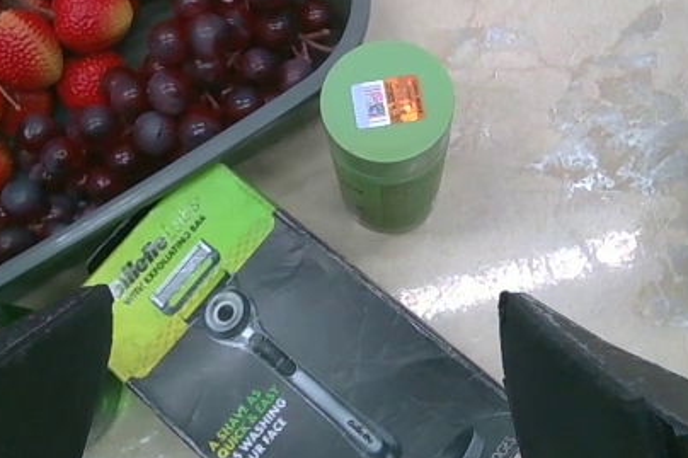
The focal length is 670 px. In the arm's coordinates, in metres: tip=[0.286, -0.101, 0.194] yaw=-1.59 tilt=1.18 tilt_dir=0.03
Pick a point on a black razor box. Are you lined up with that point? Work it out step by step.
Black razor box: pixel (295, 378)
Going straight down, the gripper lands at: (350, 360)
Error right in the image ≈ -0.023 m
Error up in the image ≈ -0.006 m
Image right, in the arm's axes = (cos(yaw), sin(yaw)) = (cos(-1.59), sin(-1.59)) = (-0.019, -1.000)
Image up, in the arm's axes = (-sin(yaw), cos(yaw)) = (1.000, -0.019)
Move = error right * image right + error up * image up = -0.023 * (-0.019, -1.000) + (-0.006) * (1.000, -0.019) = (-0.006, 0.023) m
Target = tip + move = (0.286, -0.101) + (-0.006, 0.023) = (0.280, -0.078) m
Distance to move = sqrt((-0.006)^2 + 0.023^2) = 0.024 m
Lined up (within 0.02 m)? 0.024 >= 0.02, so no
